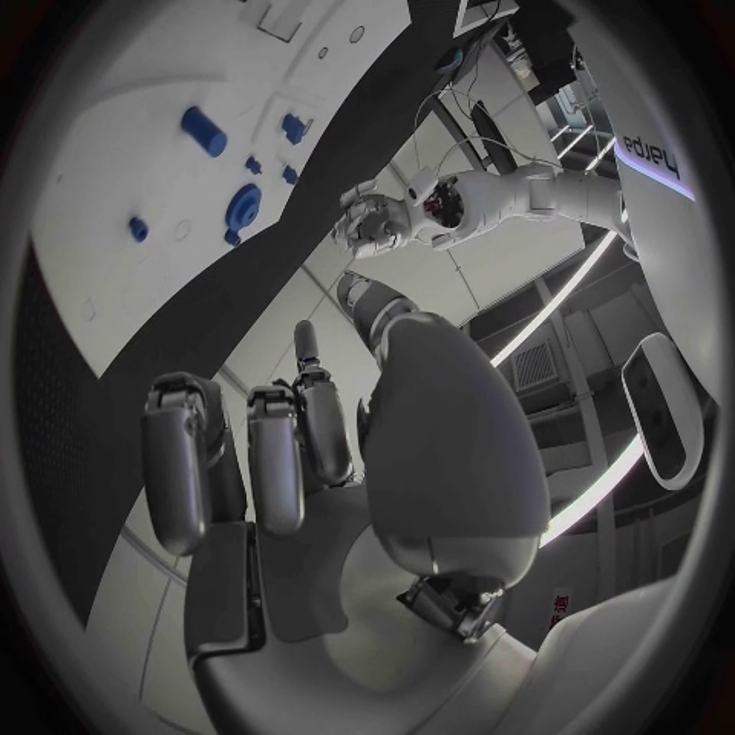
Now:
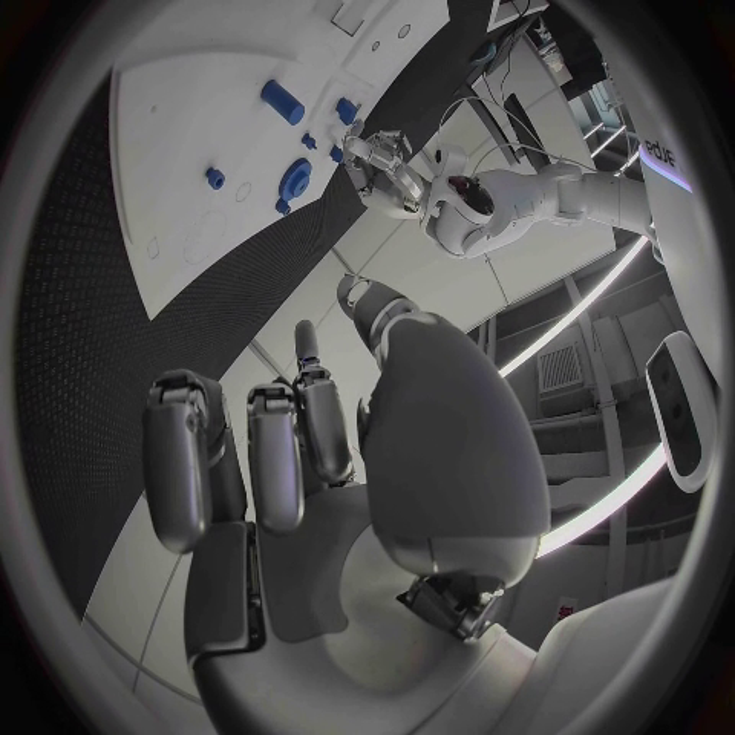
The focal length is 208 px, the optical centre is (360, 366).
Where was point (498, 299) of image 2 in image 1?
[470, 306]
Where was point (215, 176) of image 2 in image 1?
[138, 227]
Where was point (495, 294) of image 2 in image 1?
[467, 302]
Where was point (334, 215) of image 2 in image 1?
[298, 235]
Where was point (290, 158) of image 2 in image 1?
[233, 186]
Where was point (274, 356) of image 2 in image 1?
[245, 380]
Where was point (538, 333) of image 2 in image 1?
[512, 333]
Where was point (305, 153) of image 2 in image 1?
[251, 179]
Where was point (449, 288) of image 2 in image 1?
[421, 299]
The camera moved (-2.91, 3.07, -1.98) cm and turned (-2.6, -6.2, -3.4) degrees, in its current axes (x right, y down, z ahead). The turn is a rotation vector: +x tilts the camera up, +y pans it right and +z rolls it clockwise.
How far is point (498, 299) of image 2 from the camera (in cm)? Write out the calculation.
Same point in image 1: (470, 306)
Lens distortion: too large to triangulate
Depth ≈ 133.1 cm
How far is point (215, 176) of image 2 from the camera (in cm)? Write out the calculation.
Same point in image 1: (138, 227)
Lens distortion: too large to triangulate
Depth ≈ 11.7 cm
